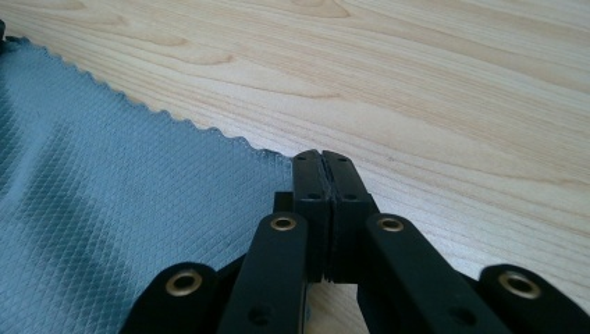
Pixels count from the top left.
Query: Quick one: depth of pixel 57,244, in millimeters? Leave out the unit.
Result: 104
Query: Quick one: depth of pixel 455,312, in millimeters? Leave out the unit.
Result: 48
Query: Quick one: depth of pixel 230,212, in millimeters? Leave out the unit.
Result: 115
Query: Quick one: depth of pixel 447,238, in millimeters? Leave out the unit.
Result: 120
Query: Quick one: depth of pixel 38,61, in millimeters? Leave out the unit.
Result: 173
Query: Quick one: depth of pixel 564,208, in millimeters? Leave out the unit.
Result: 124
